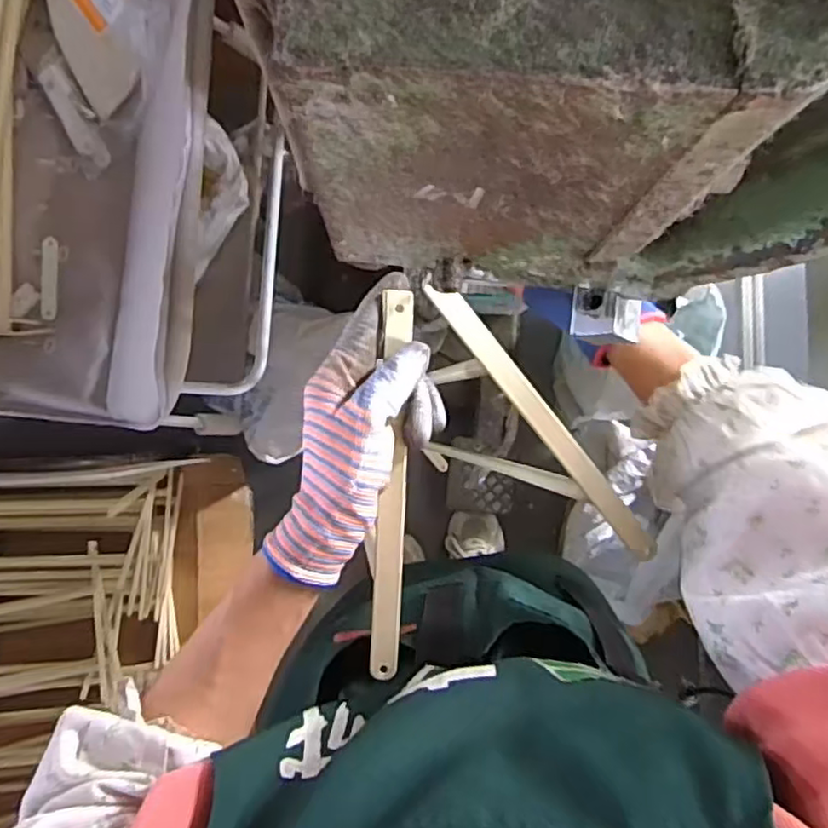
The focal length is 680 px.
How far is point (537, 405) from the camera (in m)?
0.411
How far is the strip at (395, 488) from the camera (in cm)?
41.0
